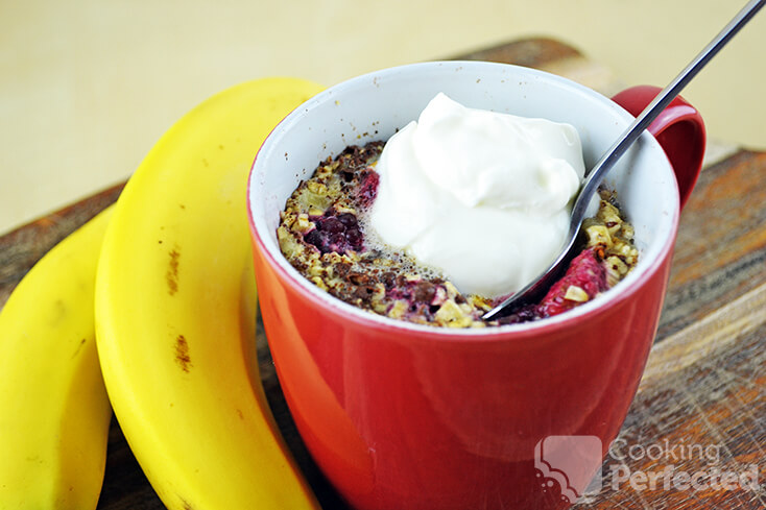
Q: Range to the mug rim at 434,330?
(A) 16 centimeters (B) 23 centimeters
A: (B) 23 centimeters
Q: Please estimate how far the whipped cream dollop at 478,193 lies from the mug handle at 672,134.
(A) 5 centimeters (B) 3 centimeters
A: (A) 5 centimeters
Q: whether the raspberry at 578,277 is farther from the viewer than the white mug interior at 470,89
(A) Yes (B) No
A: (B) No
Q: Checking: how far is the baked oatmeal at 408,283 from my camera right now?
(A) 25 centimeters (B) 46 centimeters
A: (A) 25 centimeters
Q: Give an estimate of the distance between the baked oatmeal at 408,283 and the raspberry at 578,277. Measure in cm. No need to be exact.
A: 3 centimeters
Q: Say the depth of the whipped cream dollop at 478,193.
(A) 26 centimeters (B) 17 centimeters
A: (A) 26 centimeters
